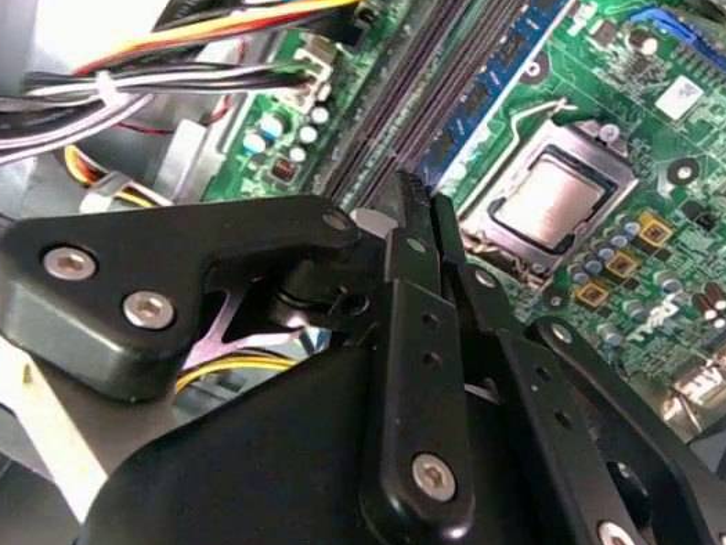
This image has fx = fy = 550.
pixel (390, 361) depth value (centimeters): 8.2
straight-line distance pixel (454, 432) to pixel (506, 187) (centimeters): 15.3
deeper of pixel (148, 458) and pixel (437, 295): pixel (437, 295)
